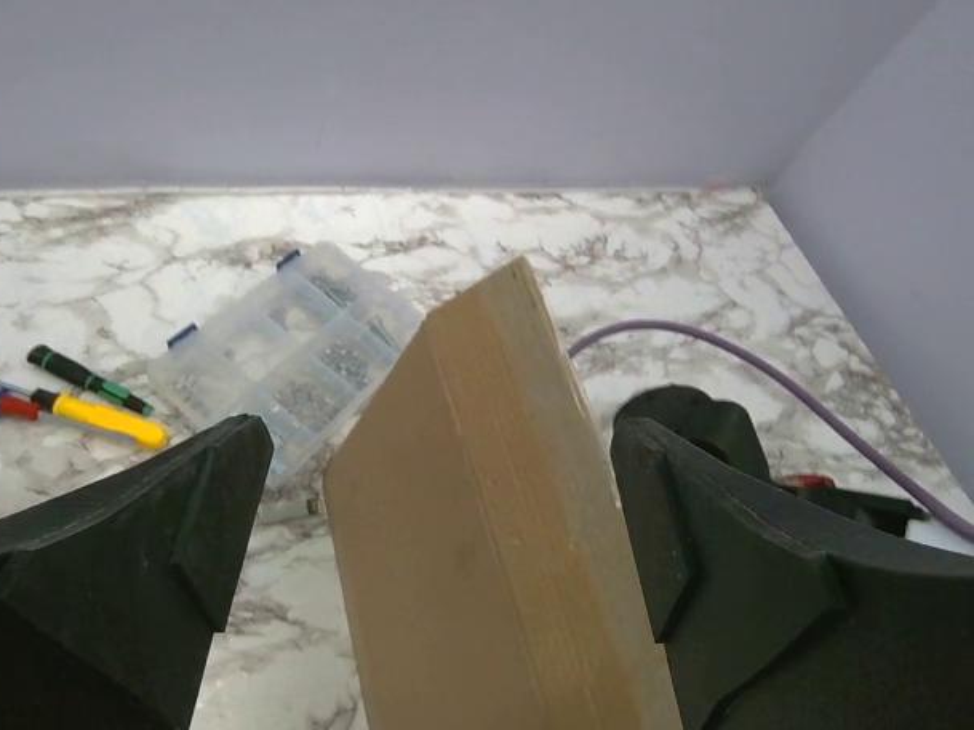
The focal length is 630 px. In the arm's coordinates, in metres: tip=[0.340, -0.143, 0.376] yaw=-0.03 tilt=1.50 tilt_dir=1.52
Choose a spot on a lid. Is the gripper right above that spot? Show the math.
Lid: at (480, 506)
Where the gripper would land: (309, 672)
Offset right in the picture ≈ 0.048 m
Offset up in the picture ≈ 0.033 m
Picture right, in the arm's axes = (cos(yaw), sin(yaw)) = (cos(-0.03), sin(-0.03)) = (1.000, -0.030)
Picture up, in the arm's axes = (-sin(yaw), cos(yaw)) = (0.030, 1.000)
Move = offset right · picture right + offset up · picture up = 0.048 · (1.000, -0.030) + 0.033 · (0.030, 1.000) = (0.049, 0.032) m
Target = tip + move = (0.340, -0.143) + (0.049, 0.032) = (0.389, -0.111) m
Length of the move = √(0.049² + 0.032²) = 0.059 m
Lined up (within 0.02 m)? 0.059 ≥ 0.02, so no
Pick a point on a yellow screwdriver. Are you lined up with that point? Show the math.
Yellow screwdriver: at (96, 418)
Where the gripper would land: (309, 672)
Offset right in the picture ≈ -0.181 m
Offset up in the picture ≈ 0.158 m
Picture right, in the arm's axes = (cos(yaw), sin(yaw)) = (cos(-0.03), sin(-0.03)) = (1.000, -0.030)
Picture up, in the arm's axes = (-sin(yaw), cos(yaw)) = (0.030, 1.000)
Move = offset right · picture right + offset up · picture up = -0.181 · (1.000, -0.030) + 0.158 · (0.030, 1.000) = (-0.176, 0.163) m
Target = tip + move = (0.340, -0.143) + (-0.176, 0.163) = (0.164, 0.020) m
Length of the move = √((-0.176)² + 0.163²) = 0.240 m
Lined up (within 0.02 m)? 0.240 ≥ 0.02, so no
